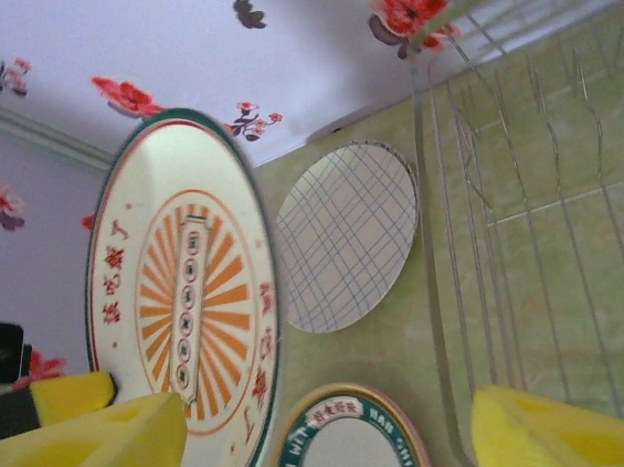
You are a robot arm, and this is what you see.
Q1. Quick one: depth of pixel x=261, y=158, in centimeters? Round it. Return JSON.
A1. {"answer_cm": 76}

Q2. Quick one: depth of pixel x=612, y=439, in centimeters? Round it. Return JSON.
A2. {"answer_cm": 7}

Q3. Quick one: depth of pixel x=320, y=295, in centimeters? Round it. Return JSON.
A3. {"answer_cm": 55}

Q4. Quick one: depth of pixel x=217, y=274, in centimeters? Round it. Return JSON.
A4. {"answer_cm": 18}

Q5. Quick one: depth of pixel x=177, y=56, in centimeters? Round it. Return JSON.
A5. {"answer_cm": 55}

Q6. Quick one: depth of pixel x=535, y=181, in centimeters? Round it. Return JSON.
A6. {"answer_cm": 41}

